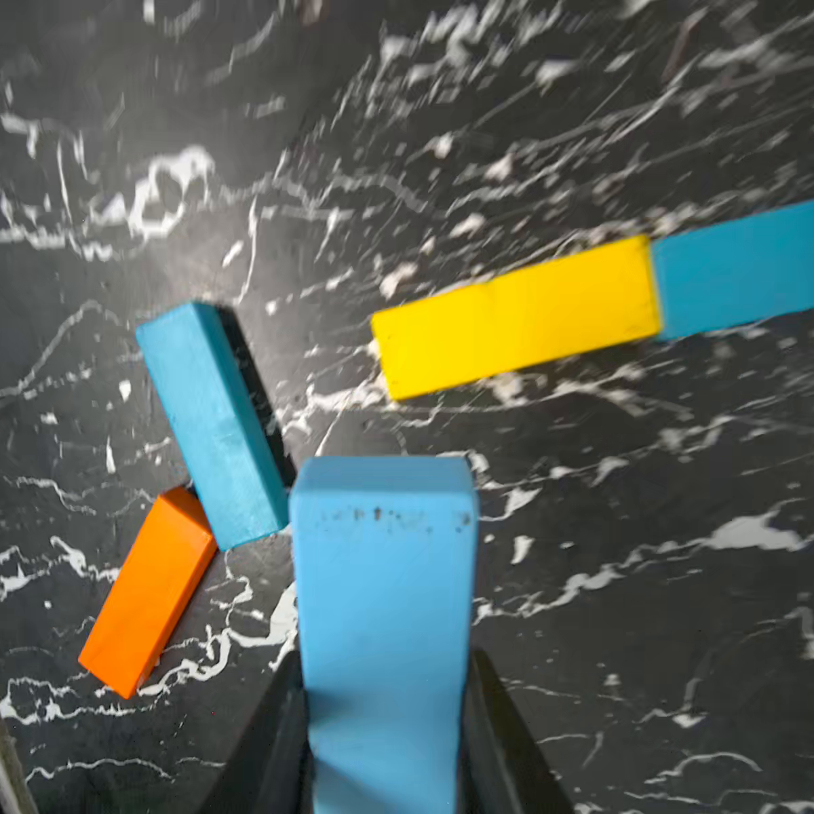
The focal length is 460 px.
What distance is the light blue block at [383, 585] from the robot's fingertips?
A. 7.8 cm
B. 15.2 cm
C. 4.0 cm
C. 4.0 cm
